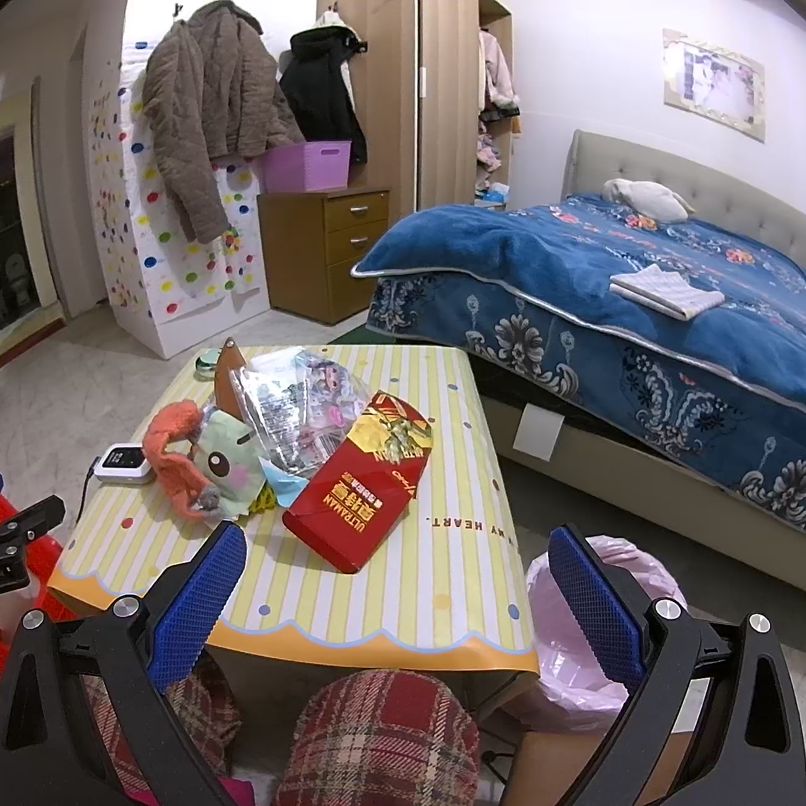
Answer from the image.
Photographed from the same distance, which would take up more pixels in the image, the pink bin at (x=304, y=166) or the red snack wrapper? The pink bin.
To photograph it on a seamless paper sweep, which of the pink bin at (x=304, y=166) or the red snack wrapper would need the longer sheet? The pink bin.
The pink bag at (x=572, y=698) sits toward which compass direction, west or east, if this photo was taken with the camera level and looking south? West.
